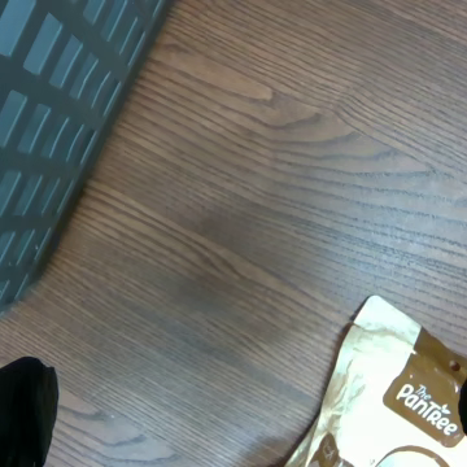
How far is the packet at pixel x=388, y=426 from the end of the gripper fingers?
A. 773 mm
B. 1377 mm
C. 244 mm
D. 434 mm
C
